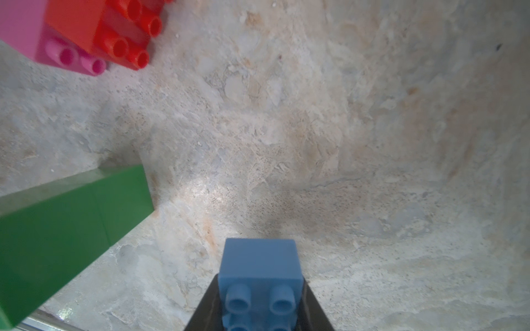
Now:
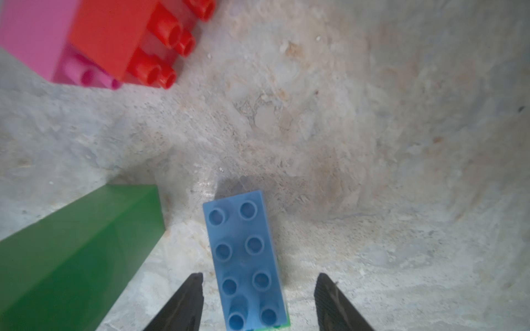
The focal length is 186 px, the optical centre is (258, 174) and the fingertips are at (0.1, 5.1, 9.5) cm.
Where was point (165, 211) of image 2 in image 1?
[152, 190]
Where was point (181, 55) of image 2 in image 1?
[151, 37]
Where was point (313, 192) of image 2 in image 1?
[291, 159]
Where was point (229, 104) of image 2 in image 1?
[200, 79]
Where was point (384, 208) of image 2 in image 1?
[367, 171]
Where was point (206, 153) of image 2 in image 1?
[183, 129]
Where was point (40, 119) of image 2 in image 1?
[40, 111]
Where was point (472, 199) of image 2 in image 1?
[464, 153]
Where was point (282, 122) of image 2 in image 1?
[250, 90]
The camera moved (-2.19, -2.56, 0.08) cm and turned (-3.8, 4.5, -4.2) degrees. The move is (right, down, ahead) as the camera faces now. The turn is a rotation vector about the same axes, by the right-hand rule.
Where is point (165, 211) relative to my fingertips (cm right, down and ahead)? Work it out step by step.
In image 1: (152, 190)
Lens distortion: small
Without the rotation = (152, 190) rotated by (3.8, -4.5, 4.2) degrees = (131, 169)
Disparity in y = 169 − 211 = -42 px
Pixels from centre = 169 − 174 = -5 px
Depth = (focal length × move down − pixels from centre × move ahead) ÷ disparity = (186 × (-2.56) − (-5) × 0.08) ÷ (-42) = (-476.16 − (-0.4)) ÷ (-42) = -475.76 ÷ (-42) = 11.3 cm
Right of the camera ≈ -5.6 cm
Down from the camera ≈ 2.1 cm
Offset = (right, down, depth) − fingertips = (-5.6, 2.1, 11.3) − (0.1, 5.1, 9.5) = (-5.7, -3.0, 1.8) cm
Would closing now pinch that exact spot? no
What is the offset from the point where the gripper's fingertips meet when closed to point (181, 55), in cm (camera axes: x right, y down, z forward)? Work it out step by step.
In image 1: (151, 37)
Lens distortion: small
Without the rotation = (151, 37) rotated by (3.8, -4.5, 4.2) degrees = (136, 0)
Disparity in y = 0 − 55 = -55 px
Pixels from centre = 0 − 174 = -174 px
Depth = (focal length × move down − pixels from centre × move ahead) ÷ disparity = (186 × (-2.56) − (-174) × 0.08) ÷ (-55) = (-476.16 − (-13.92)) ÷ (-55) = -462.24 ÷ (-55) = 8.4 cm
Right of the camera ≈ -3.5 cm
Down from the camera ≈ -5.0 cm
Offset = (right, down, depth) − fingertips = (-3.5, -5.0, 8.4) − (0.1, 5.1, 9.5) = (-3.6, -10.1, -1.1) cm
Would closing now pinch that exact spot? no
